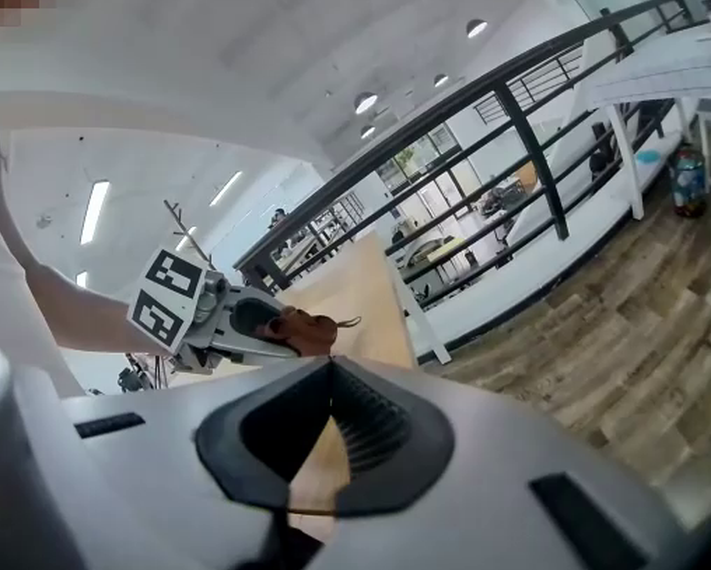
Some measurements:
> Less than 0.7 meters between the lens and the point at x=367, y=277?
yes
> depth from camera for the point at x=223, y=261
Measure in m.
5.08 meters
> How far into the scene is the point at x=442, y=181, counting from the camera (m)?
6.16 meters
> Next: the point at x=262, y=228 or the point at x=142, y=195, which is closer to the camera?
the point at x=142, y=195
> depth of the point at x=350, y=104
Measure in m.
4.36 meters
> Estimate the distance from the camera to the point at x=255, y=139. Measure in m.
2.12 meters
